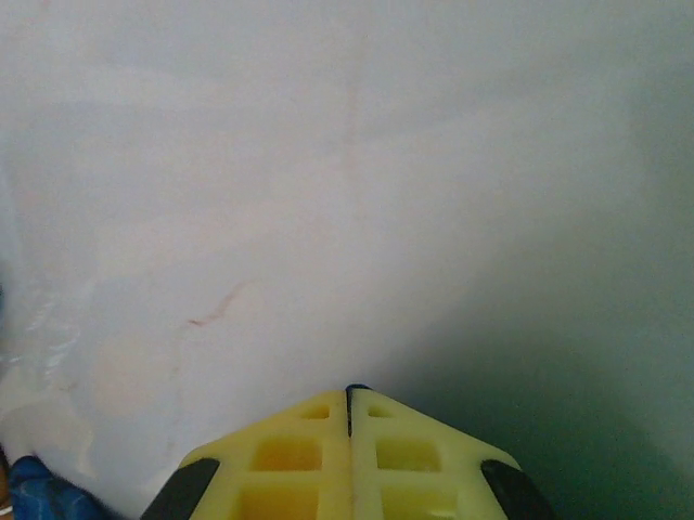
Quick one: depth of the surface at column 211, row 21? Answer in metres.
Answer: The surface at column 211, row 21 sits about 0.135 m away.
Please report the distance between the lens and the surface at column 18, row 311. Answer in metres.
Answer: It's roughly 0.361 m from the lens.
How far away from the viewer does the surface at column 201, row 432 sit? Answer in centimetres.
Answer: It's about 21.3 cm away.
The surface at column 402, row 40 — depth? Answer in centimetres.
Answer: 9.9 cm from the camera.
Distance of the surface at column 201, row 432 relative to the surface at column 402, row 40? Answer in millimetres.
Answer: Roughly 198 mm in a straight line.
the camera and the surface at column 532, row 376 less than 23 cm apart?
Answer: yes
